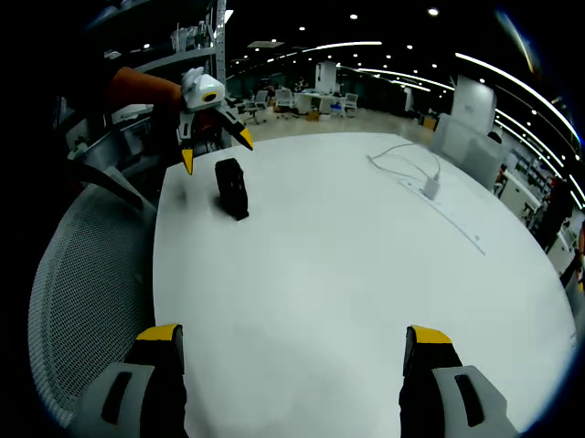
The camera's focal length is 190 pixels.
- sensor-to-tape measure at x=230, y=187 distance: 306 millimeters
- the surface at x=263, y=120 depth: 3267 millimeters
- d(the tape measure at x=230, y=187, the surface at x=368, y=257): 245 millimeters
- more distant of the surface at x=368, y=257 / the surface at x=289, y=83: the surface at x=289, y=83
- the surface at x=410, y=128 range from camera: 3735 millimeters
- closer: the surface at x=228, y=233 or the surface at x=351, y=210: the surface at x=228, y=233
